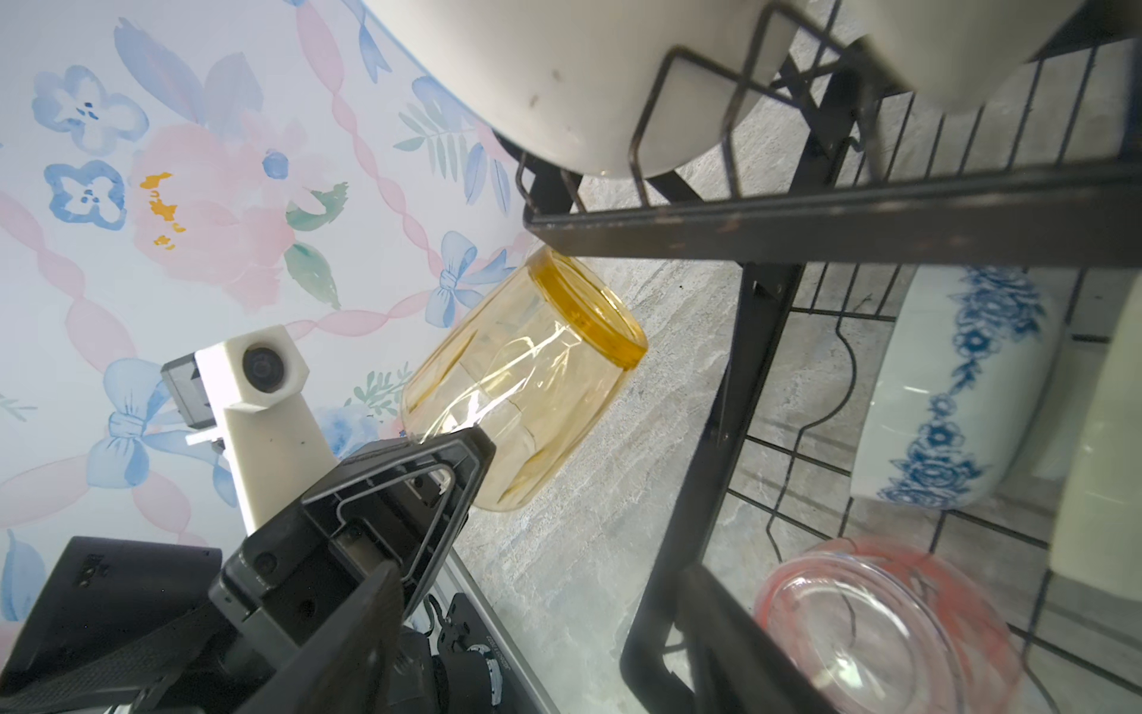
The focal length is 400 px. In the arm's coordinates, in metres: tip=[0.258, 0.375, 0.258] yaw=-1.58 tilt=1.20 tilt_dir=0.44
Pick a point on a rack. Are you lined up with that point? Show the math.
Rack: at (1009, 216)
Going straight down, the gripper lands at: (759, 592)
Gap right in the picture ≈ 0.094 m
Gap up in the picture ≈ 0.034 m
Picture right, in the arm's axes = (cos(yaw), sin(yaw)) = (cos(-1.58), sin(-1.58)) = (-0.009, -1.000)
Picture up, in the arm's axes = (-sin(yaw), cos(yaw)) = (1.000, -0.009)
Move = gap right · picture right + gap up · picture up = 0.094 · (-0.009, -1.000) + 0.034 · (1.000, -0.009) = (0.033, -0.094) m
New position = tip + move = (0.258, 0.375) + (0.033, -0.094) = (0.291, 0.281) m
Distance to move = √(0.033² + (-0.094)²) = 0.100 m
Lined up (within 0.02 m)? 0.100 ≥ 0.02, so no
